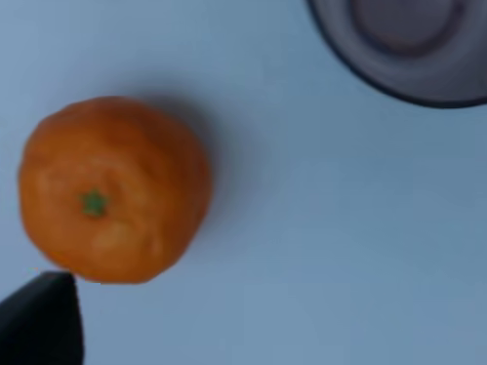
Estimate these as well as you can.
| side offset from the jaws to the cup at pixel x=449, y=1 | 6.2 cm to the right |
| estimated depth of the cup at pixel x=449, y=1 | 23.9 cm |
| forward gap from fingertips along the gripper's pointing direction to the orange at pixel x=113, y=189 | 8.9 cm |
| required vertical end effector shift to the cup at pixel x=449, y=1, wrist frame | 3.7 cm up |
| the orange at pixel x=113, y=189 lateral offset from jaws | 6.6 cm to the left |
